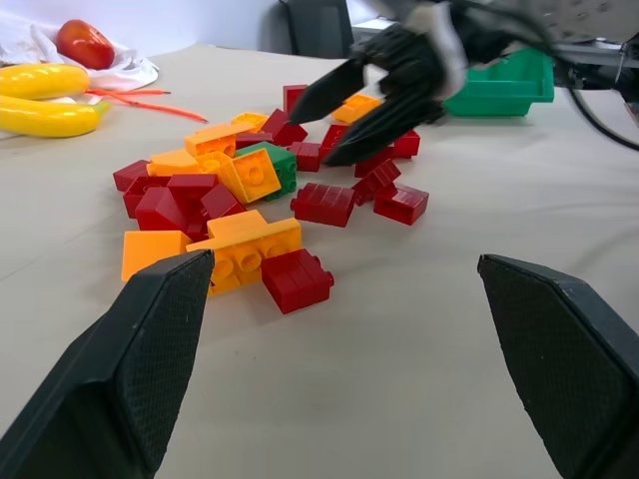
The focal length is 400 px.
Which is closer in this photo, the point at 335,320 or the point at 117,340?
the point at 117,340

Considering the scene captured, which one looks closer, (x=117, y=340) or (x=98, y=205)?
(x=117, y=340)

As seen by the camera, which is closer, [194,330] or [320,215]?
[194,330]

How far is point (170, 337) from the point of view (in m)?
0.072

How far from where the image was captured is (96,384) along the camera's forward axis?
5.5cm

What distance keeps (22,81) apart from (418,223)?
1.575 feet

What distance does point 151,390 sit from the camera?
0.065m

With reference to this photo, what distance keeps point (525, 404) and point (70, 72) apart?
23.76 inches

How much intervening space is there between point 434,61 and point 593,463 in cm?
23.9

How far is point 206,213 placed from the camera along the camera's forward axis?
0.263 metres

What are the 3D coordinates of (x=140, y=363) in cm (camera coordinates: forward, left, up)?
(6.2, 2.9, -2.0)

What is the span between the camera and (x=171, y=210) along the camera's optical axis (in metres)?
0.259

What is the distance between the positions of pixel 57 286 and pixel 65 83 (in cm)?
37.6

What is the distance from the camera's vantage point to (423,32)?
9.69 inches

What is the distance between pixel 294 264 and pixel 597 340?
176mm

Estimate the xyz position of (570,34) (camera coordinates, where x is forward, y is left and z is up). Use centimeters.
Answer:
(26.4, -17.1, 14.2)

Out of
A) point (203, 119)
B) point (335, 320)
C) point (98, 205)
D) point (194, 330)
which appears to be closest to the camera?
point (194, 330)

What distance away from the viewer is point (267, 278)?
0.228 metres

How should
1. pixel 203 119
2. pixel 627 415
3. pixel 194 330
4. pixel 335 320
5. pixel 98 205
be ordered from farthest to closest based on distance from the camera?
pixel 203 119 → pixel 98 205 → pixel 335 320 → pixel 194 330 → pixel 627 415

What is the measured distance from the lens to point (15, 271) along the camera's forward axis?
24.2cm

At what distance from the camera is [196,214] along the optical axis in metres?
0.272

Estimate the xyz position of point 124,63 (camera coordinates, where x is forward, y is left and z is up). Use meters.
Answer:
(0.579, 0.293, 0.267)

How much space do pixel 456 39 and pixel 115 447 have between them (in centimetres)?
28.1
